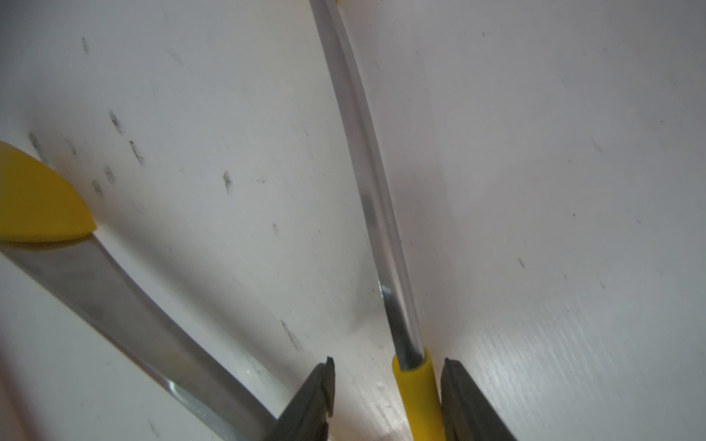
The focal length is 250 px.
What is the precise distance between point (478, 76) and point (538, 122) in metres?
0.029

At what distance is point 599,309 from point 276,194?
14.2cm

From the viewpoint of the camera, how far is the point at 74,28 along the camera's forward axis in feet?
0.366

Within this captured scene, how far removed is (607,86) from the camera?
9.3 centimetres

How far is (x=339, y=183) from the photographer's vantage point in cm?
10.9

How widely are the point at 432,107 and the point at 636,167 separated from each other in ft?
0.259

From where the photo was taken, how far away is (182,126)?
0.115 meters

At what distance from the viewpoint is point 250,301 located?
119 mm

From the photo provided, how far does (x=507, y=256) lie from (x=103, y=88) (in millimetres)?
198

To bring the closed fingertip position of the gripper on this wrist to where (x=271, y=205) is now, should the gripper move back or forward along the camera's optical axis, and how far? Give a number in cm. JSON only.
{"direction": "forward", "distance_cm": 1.9}

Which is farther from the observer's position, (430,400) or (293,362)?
(293,362)

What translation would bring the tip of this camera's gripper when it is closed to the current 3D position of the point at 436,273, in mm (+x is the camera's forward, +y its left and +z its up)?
(12, -25, 33)

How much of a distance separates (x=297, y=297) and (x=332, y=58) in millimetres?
98

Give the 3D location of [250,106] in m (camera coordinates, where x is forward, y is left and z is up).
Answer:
(0.110, 0.052, 0.051)

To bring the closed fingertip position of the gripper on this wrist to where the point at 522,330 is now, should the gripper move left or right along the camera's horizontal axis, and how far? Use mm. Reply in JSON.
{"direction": "right", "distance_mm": 60}

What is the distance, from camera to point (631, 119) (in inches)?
3.64

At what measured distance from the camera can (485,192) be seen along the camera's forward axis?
0.331 ft

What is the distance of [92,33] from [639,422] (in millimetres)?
281

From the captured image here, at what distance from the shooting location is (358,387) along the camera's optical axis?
115 millimetres

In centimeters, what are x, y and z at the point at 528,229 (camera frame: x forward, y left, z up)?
(10.0, -6.5, -0.1)

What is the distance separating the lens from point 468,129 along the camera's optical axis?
0.100 m

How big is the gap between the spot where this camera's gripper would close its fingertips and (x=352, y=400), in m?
0.034

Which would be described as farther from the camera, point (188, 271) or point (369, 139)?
point (188, 271)

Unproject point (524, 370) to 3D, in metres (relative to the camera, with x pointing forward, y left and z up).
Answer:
(0.104, -0.066, -0.056)
